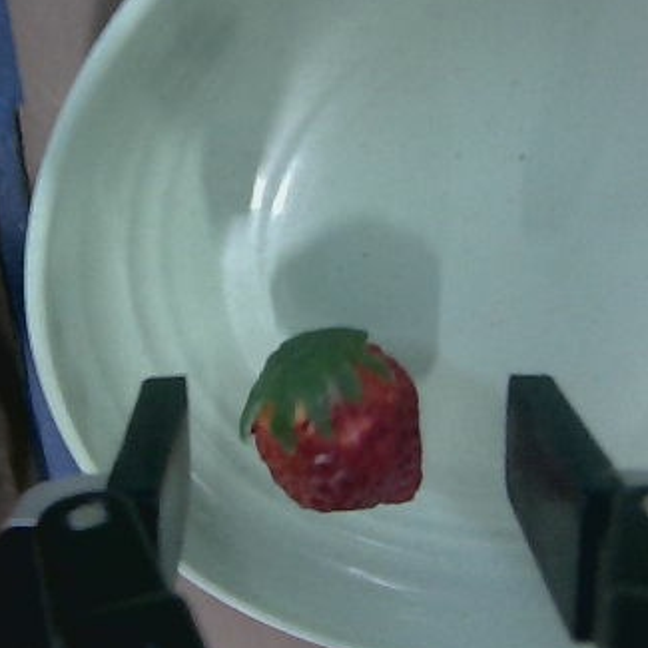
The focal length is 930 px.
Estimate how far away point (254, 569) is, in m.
0.196
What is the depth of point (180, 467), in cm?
14.2
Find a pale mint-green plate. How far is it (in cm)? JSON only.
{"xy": [517, 80], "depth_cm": 15.2}
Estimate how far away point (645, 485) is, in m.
0.114
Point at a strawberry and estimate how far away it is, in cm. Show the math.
Position in the image: (331, 405)
Edge pixels: (324, 330), (334, 509)
Apparent span = √((334 - 324)² + (509 - 330)²) = 179 px
Physical span ≈ 3.3 cm
Distance from the camera = focal length × physical span / apparent span = 930 × 3.3 / 179 = 17.1 cm
